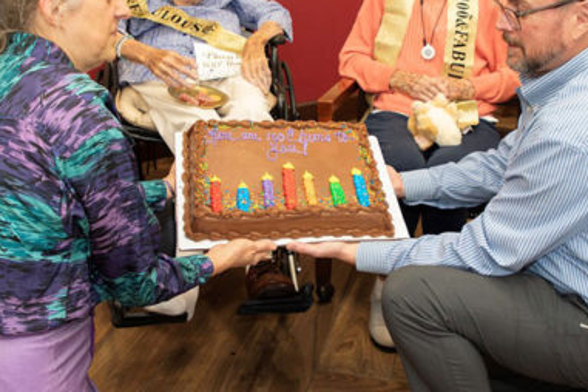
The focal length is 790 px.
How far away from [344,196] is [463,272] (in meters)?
0.33

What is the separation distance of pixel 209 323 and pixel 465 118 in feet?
3.41

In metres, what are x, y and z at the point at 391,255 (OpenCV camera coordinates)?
(0.21, 0.13, 1.71)

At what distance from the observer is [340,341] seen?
239 centimetres

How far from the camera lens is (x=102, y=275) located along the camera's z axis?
4.77 ft

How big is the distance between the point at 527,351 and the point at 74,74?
104cm

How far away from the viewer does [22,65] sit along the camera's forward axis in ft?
4.27

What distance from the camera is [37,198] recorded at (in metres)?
1.27

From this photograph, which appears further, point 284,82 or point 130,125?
point 284,82

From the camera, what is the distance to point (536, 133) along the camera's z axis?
5.06 feet

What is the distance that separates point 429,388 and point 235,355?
30.9 inches

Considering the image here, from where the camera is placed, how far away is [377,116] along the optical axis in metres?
2.61

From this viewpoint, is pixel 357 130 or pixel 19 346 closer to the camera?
pixel 19 346

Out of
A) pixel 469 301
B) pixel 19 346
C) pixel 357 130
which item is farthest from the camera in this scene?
pixel 357 130

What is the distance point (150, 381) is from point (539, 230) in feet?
3.91

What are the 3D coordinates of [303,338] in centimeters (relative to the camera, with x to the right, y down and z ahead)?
(3, 44, 240)

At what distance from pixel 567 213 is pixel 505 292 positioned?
0.71 feet

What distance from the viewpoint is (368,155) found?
1988 millimetres

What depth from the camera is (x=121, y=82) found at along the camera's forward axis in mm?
2690

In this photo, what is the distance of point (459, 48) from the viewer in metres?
2.66

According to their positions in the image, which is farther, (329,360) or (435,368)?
(329,360)

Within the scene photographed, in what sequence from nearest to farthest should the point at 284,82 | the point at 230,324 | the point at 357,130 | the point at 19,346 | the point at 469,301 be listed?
1. the point at 19,346
2. the point at 469,301
3. the point at 357,130
4. the point at 230,324
5. the point at 284,82

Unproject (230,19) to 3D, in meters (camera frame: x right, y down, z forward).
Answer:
(-0.22, -0.62, 2.78)
